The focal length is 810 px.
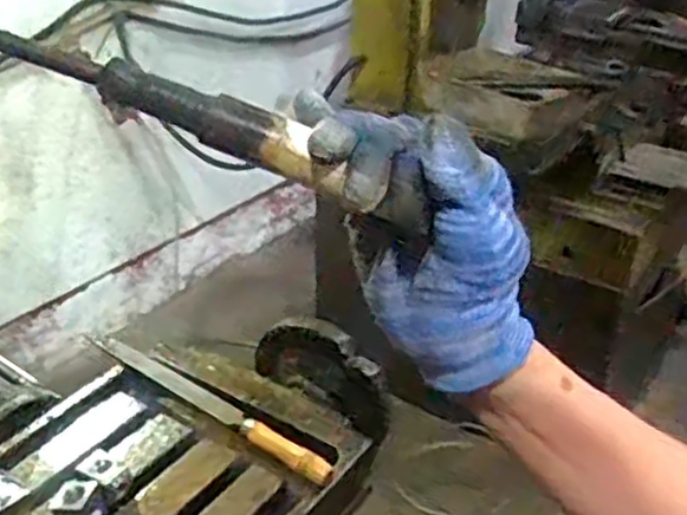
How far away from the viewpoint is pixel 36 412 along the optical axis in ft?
2.191

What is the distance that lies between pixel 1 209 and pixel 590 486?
1.732m

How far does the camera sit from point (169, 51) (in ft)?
6.987

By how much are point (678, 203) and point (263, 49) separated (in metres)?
1.364

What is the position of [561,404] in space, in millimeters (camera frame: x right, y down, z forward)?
(97, 66, 366)

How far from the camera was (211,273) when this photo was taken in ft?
8.063

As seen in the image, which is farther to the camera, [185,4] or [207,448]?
[185,4]

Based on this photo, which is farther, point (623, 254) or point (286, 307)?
point (286, 307)

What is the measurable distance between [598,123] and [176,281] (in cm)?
136.1

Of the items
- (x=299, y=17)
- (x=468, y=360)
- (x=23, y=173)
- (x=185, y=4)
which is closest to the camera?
(x=468, y=360)

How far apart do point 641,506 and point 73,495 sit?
0.373 metres

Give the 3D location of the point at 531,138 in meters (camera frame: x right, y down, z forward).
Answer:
(0.315, -0.199, 1.370)

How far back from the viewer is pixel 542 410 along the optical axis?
36.5cm

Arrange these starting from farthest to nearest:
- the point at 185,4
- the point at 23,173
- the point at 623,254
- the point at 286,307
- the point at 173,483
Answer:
1. the point at 286,307
2. the point at 185,4
3. the point at 23,173
4. the point at 623,254
5. the point at 173,483

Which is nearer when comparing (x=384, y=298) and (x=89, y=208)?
(x=384, y=298)

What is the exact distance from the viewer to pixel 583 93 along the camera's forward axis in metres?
1.277

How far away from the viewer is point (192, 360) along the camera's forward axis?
0.740m

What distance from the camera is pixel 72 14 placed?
1.755 meters

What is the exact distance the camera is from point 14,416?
2.149 feet

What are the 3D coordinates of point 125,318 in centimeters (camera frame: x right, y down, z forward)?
(-60.7, 17.0, 225.0)

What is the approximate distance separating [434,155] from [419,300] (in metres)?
0.068

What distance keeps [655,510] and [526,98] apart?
99.2cm

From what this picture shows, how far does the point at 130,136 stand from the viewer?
6.737 ft
